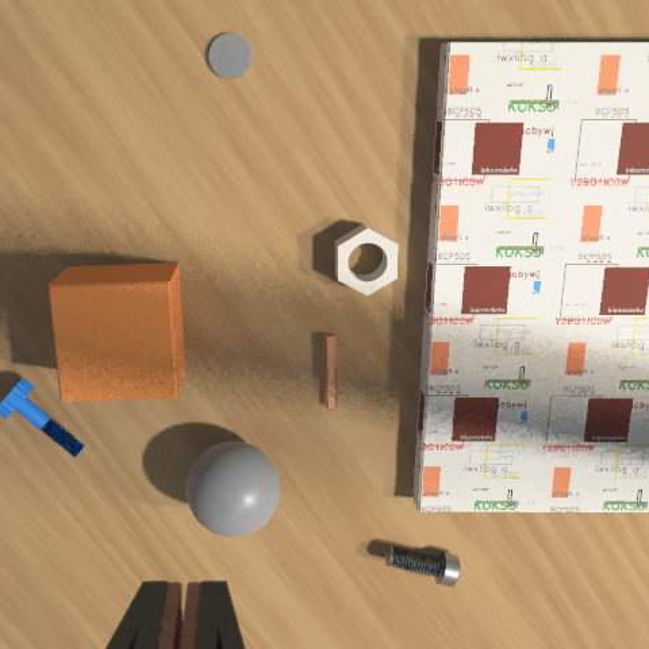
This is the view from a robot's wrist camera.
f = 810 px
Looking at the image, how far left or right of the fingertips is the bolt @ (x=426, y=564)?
9.6 centimetres to the right, more or less.

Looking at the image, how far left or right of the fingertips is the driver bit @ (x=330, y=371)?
4.8 centimetres to the right, more or less.

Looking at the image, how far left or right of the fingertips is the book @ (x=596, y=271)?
16.0 centimetres to the right, more or less.

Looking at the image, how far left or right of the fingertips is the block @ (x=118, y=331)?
4.2 centimetres to the left, more or less.

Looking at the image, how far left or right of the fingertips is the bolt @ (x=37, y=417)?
8.5 centimetres to the left, more or less.

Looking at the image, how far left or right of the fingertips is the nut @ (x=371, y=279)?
6.4 centimetres to the right, more or less.

